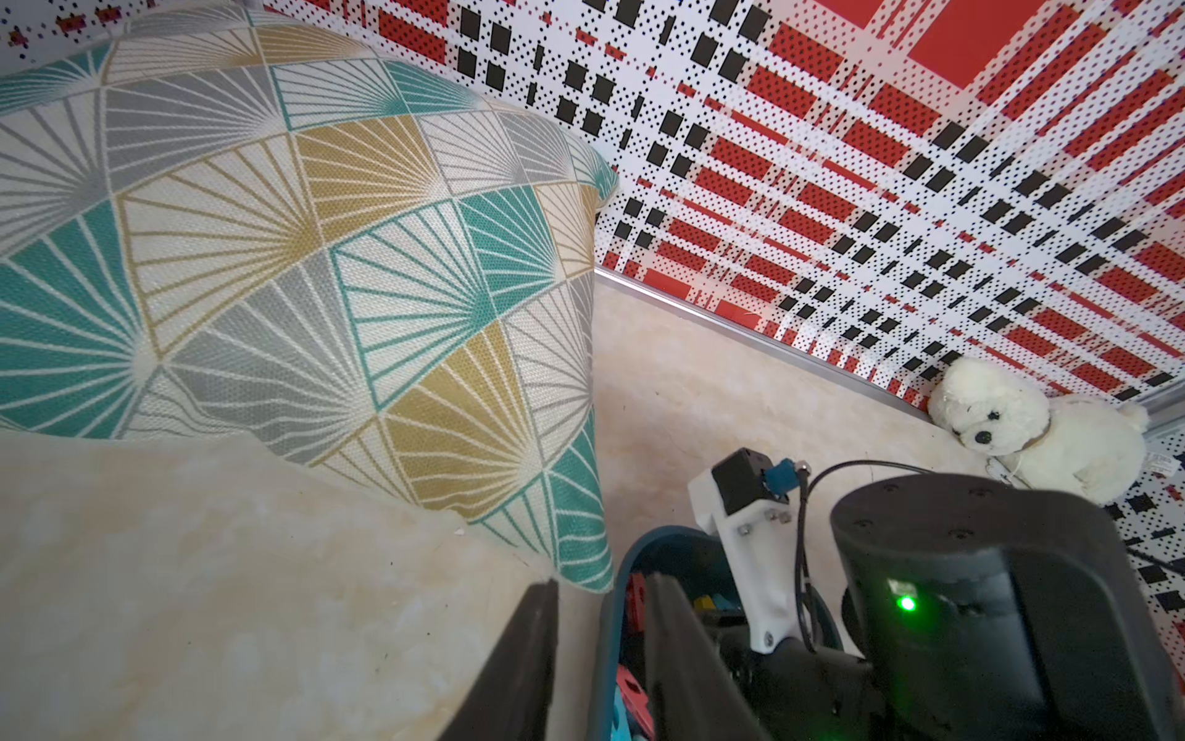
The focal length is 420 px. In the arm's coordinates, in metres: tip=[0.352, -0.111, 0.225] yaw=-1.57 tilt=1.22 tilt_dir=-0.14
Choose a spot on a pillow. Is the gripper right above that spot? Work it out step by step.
Pillow: pixel (298, 235)
Spot straight below the gripper: (464, 698)
Offset right in the picture ~ -0.126 m
Offset up in the picture ~ 0.141 m
Picture right, in the arm's axes = (cos(yaw), sin(yaw)) = (cos(-1.57), sin(-1.57)) = (0.001, -1.000)
Picture up, in the arm's axes = (-sin(yaw), cos(yaw)) = (1.000, 0.001)
Move = offset right * picture right + offset up * picture up = -0.126 * (0.001, -1.000) + 0.141 * (1.000, 0.001) = (0.141, 0.126) m
New position = tip + move = (0.352, -0.111) + (0.141, 0.126) = (0.493, 0.015) m
Distance to move = sqrt(0.141**2 + 0.126**2) = 0.189 m
Lined up (within 0.02 m)? 0.189 >= 0.02, so no
